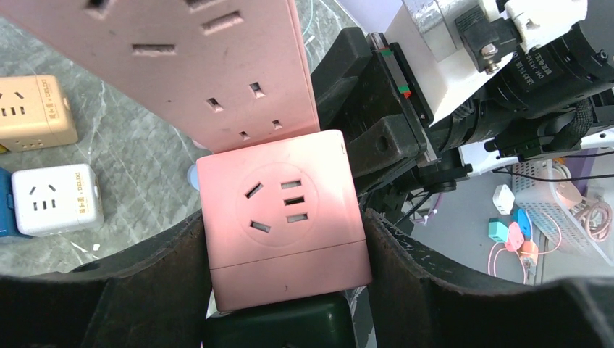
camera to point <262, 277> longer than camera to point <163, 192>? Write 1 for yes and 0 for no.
0
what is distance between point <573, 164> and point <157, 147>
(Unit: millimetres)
The distance of point <573, 164> from point <157, 147> is about 932 millimeters.
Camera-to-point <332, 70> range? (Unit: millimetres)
Relative to the camera, point <332, 70> sits at a depth of 172 millimeters.
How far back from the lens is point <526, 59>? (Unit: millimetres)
In this image, the depth of point <526, 59> is roughly 163 millimeters.
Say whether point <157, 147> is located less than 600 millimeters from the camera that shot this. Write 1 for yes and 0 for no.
1
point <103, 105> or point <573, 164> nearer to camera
Weighing point <103, 105> against point <573, 164> for camera distance, the nearer is point <103, 105>.
